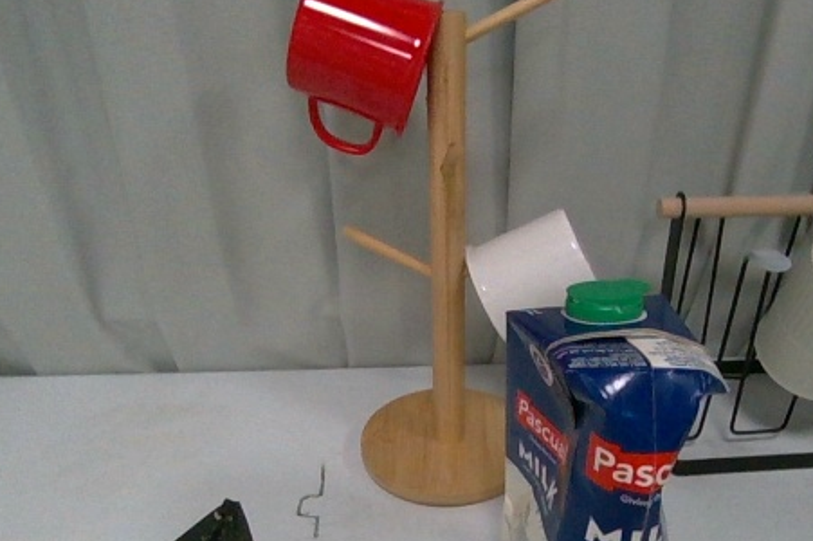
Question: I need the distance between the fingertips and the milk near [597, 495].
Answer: It measures 16.0 cm.

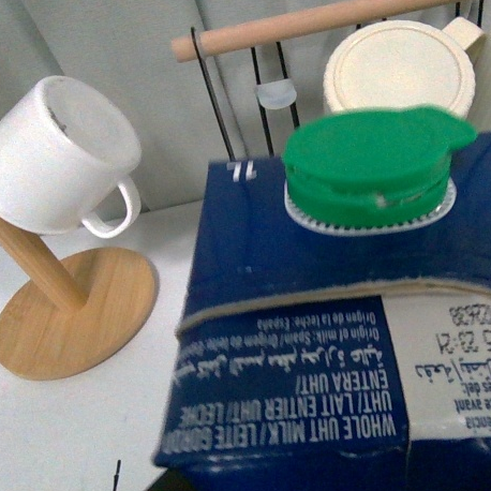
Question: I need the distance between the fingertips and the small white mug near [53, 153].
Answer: It measures 19.7 cm.

